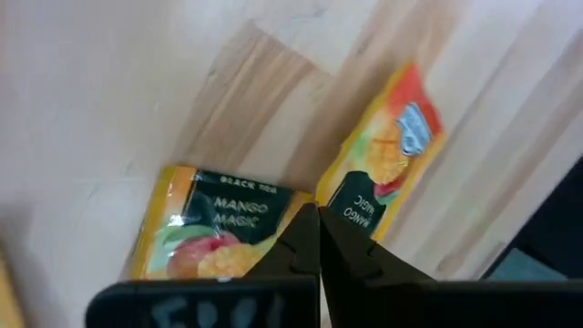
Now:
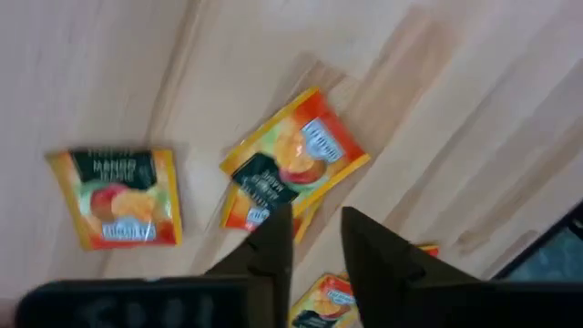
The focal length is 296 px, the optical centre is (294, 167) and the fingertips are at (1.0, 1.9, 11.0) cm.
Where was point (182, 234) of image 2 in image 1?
out of view
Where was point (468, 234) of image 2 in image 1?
[447, 259]
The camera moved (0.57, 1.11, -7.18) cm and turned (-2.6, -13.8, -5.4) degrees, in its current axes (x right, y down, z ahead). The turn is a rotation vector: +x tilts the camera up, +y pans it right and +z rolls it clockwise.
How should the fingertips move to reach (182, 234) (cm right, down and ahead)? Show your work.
Same point in image 1: out of view, so can't triangulate
Depth by eye ~ 21.7 cm
Right of the camera = (x - centre x) * depth / focal length = (182 - 294) * 21.7 / 296 = -8.2 cm
Down from the camera = (y - centre y) * depth / focal length = (234 - 167) * 21.7 / 296 = 4.9 cm
From the fingertips = (right, down, depth) - fingertips = (-8.2, 4.9, 21.7) - (1.0, 1.9, 11.0) = (-9.2, 3.0, 10.7) cm
Is that point where the fingertips would close? no
